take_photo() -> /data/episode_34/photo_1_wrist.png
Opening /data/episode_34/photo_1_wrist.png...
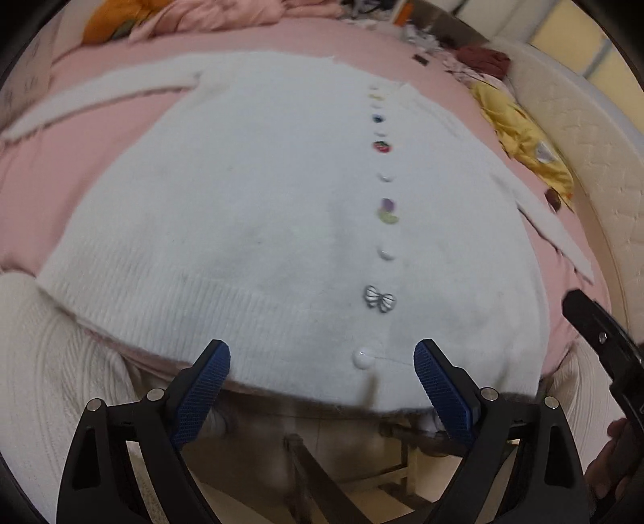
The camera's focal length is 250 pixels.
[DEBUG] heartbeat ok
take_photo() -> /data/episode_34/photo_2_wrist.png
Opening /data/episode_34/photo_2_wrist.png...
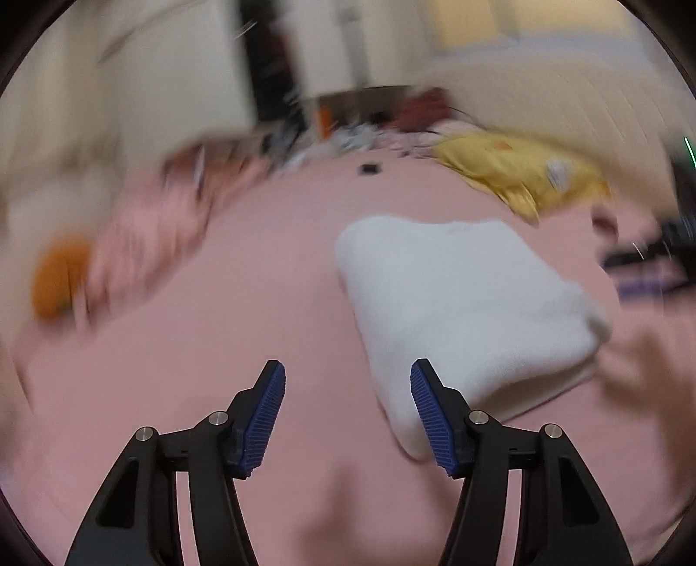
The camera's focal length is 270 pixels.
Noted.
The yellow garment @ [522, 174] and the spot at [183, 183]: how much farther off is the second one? 0.409 meters.
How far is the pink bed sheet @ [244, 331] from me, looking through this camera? 0.322 meters.
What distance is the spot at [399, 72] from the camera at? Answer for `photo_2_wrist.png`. 1.187 meters.
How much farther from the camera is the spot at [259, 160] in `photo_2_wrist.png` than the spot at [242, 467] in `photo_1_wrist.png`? 0.682 meters.
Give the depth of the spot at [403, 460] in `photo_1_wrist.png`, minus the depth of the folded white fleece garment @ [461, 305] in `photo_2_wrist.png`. 0.248 meters.
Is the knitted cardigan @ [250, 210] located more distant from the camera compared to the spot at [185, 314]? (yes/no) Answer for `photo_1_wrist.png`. Yes.
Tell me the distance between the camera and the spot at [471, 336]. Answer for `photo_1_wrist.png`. 0.184 meters.
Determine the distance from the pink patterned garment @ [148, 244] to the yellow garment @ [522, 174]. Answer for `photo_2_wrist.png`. 0.883 meters.
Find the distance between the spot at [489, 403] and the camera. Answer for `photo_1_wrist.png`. 0.060 meters.
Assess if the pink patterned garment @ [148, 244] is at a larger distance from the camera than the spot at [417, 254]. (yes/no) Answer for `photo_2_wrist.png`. Yes.
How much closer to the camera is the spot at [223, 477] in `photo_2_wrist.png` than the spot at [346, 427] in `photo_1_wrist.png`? 0.508 meters.
